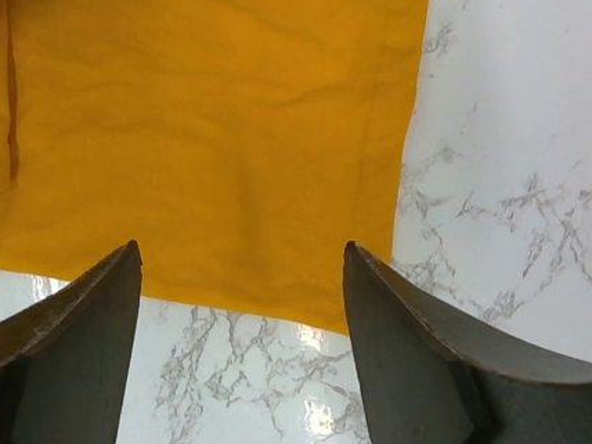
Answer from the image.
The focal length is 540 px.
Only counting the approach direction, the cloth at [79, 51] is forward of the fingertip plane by 14.1 cm.
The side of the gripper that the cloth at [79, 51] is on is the left.
